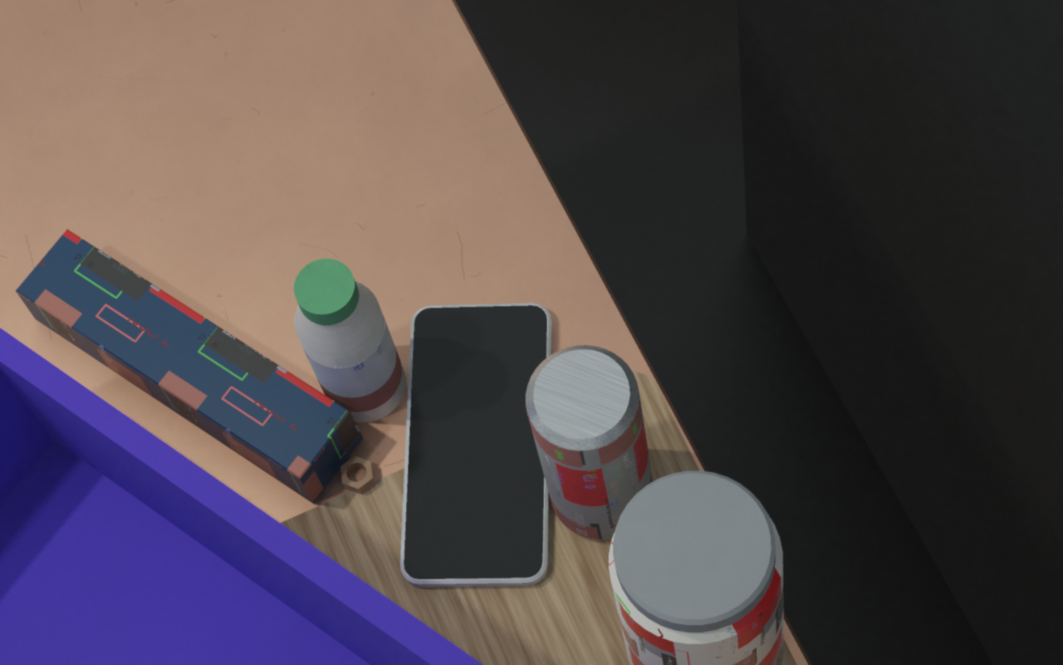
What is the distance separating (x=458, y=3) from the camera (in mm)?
2418

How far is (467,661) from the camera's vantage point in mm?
1077

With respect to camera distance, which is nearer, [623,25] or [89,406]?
[89,406]

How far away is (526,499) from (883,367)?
816mm

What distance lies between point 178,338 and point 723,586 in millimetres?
354

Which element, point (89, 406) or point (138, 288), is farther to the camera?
point (138, 288)

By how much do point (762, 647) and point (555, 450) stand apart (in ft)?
0.434

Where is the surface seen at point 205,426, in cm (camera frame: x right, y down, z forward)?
(-17.1, 4.9, 125.4)

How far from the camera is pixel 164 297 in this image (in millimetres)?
1260

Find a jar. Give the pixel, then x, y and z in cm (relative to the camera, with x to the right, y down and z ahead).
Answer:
[698,574], at (7.3, 10.6, 104.8)

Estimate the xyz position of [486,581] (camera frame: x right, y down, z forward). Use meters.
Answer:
(-0.023, 0.126, 1.210)

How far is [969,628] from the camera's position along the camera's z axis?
2.102 metres

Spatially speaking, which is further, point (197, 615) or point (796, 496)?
point (796, 496)

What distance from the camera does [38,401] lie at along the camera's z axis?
3.909 feet

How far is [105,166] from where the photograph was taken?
1.341 m

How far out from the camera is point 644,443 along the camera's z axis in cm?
115.5

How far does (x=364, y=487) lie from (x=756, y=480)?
984 mm

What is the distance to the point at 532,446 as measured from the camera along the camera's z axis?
1.236 meters

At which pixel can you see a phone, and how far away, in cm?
(474, 448), 123.9 cm
